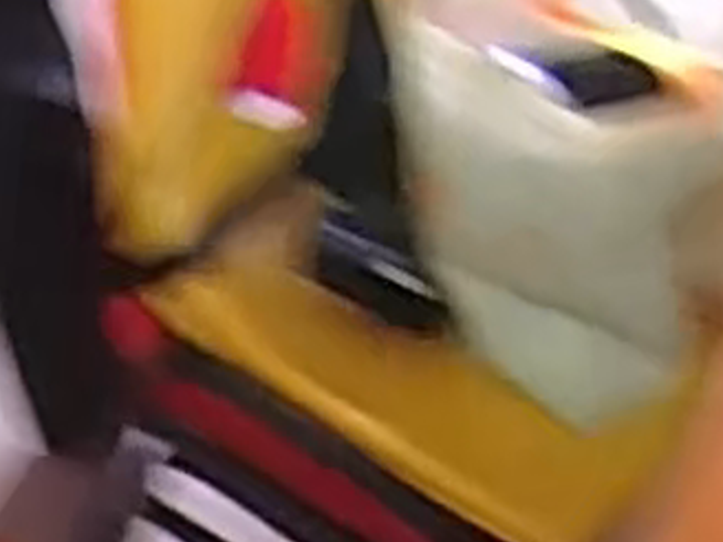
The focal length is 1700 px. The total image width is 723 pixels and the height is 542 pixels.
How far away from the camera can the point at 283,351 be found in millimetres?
971

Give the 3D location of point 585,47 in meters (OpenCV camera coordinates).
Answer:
(0.115, -0.115, 0.868)

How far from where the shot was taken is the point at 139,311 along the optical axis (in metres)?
0.988

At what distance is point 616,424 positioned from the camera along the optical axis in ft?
3.096

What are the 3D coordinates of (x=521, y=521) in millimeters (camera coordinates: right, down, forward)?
(87, 136, 934)

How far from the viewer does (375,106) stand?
1.027 metres

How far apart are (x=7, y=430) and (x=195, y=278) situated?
0.450 meters

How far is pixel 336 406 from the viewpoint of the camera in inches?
37.76

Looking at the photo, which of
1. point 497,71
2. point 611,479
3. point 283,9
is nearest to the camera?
point 497,71

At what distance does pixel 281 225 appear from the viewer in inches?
39.80

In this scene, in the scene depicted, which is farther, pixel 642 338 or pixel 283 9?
pixel 283 9

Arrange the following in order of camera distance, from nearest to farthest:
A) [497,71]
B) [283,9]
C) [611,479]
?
1. [497,71]
2. [611,479]
3. [283,9]

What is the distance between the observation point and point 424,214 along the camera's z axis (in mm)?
925

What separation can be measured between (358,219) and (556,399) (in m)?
0.160

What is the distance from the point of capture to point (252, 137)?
103.3 cm

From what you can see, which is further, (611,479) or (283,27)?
(283,27)

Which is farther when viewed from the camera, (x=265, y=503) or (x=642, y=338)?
(x=265, y=503)

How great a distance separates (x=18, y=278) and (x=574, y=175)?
66.1 cm

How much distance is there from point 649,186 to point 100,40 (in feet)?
1.541

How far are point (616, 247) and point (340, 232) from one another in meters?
0.188

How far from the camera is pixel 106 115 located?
1.228 m

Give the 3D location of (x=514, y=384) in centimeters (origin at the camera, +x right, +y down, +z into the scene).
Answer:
(8.8, 6.5, 97.4)

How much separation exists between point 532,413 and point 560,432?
22 millimetres
